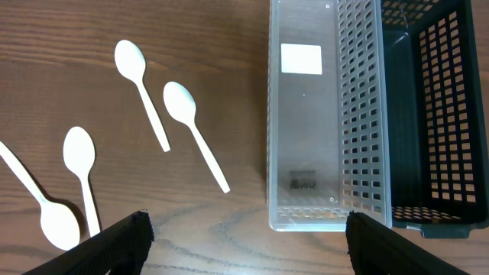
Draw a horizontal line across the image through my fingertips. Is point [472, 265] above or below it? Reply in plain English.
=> Point [472, 265] appears below the fingertips in the image.
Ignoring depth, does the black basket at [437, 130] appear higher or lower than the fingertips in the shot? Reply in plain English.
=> In the shot, the black basket at [437, 130] appears higher than the fingertips.
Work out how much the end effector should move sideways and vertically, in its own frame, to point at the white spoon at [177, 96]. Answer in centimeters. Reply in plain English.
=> The in-plane displacement from the gripper axis to the white spoon at [177, 96] amounts to 9.4 cm to the left and 2.6 cm down.
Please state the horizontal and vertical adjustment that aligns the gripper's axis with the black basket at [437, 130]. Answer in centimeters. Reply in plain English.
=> The in-plane displacement from the gripper axis to the black basket at [437, 130] amounts to 26.0 cm to the right and 6.6 cm down.
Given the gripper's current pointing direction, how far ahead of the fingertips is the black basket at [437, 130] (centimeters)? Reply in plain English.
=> Along where the gripper points, the separation between its tips and the black basket at [437, 130] is 23.5 cm.
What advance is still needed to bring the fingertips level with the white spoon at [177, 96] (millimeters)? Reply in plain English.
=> Projected onto the approach axis, the distance from the fingertips to the white spoon at [177, 96] comes to 257 mm.
